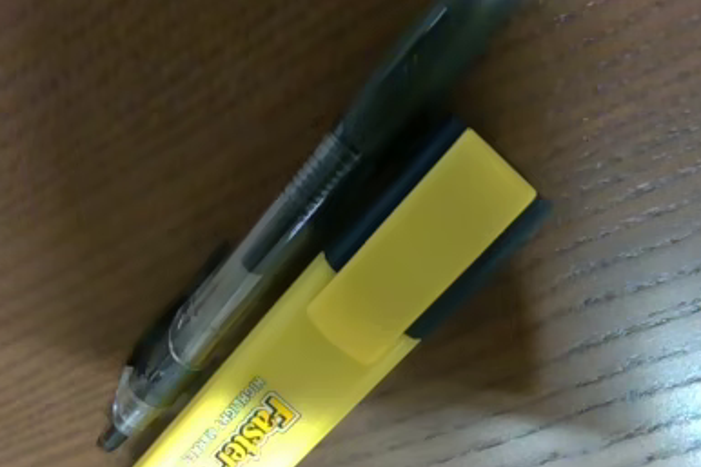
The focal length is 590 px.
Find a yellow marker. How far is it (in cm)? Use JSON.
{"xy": [460, 211], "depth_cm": 9.5}
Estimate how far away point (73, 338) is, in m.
0.134
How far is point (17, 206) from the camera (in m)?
0.125
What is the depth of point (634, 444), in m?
0.121
